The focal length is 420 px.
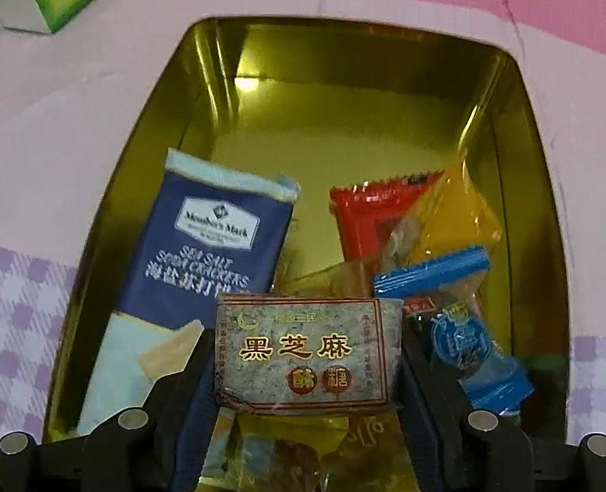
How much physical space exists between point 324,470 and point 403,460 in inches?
1.10

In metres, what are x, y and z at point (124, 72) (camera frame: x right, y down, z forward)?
(-0.122, -0.117, 0.249)

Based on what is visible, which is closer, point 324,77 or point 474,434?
point 474,434

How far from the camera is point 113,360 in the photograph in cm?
13.1

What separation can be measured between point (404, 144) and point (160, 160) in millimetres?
125

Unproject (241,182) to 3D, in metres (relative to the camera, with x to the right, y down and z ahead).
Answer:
(-0.024, -0.024, 0.157)

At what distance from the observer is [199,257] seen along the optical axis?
5.68 inches

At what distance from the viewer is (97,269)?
14.3 cm

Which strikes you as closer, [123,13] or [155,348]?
[155,348]

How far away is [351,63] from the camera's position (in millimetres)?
215

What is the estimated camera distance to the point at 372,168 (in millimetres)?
210

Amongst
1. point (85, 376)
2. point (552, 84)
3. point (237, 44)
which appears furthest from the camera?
point (552, 84)

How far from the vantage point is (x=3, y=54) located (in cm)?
27.5

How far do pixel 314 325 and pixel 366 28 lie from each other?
16.1 cm

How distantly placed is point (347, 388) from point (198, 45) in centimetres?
18.7

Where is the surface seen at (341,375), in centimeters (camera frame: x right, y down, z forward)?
(1.0, 3.2, 9.9)

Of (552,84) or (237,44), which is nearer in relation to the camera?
(237,44)

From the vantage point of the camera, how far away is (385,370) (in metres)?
0.100

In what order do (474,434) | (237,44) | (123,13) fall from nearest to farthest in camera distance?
(474,434), (237,44), (123,13)

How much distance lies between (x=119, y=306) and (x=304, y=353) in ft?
0.243

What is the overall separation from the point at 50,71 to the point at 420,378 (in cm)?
32.0

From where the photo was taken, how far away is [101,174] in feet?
0.697

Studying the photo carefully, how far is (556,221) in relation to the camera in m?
0.140
